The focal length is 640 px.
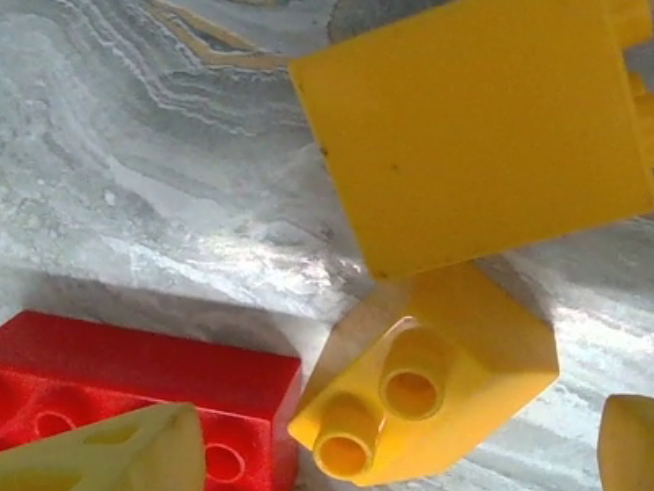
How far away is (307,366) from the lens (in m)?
0.135

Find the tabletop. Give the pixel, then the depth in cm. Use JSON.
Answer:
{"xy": [116, 124], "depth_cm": 12.3}

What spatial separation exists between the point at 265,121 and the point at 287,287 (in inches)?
1.32

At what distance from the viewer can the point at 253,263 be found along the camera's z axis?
0.128 m

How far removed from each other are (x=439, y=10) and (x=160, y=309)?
0.091 meters

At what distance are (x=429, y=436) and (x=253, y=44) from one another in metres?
0.071

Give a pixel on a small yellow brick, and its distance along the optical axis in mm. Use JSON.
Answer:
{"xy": [428, 393], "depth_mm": 92}

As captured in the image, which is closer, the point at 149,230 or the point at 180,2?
the point at 180,2

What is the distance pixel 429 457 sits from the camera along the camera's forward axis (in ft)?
0.360

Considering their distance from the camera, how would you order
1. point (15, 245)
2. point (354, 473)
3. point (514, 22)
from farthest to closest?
point (15, 245) > point (354, 473) > point (514, 22)

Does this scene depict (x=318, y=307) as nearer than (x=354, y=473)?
No

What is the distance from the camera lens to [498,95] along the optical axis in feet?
0.238

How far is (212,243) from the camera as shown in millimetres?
128

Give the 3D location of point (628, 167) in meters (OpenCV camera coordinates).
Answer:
(0.036, -0.009, 0.072)

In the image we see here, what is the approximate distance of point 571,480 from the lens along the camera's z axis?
13.0 cm

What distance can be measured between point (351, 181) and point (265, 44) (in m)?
0.041

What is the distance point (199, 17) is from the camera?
0.110 meters

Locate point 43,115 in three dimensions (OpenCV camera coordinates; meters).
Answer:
(-0.054, -0.025, 0.126)

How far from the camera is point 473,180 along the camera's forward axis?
7.7 cm
